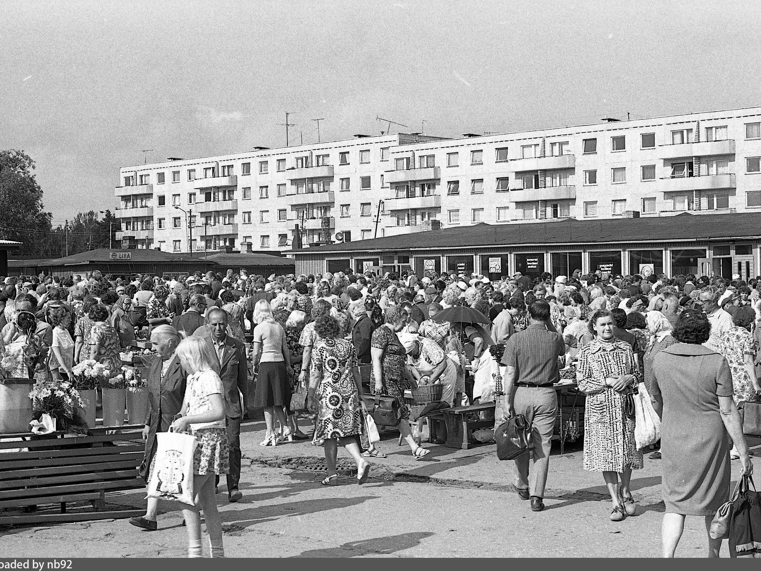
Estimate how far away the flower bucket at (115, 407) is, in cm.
860.9
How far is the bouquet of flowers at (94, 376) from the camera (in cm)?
858.6
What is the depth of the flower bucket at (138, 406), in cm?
878.1
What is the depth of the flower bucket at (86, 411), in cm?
836.7
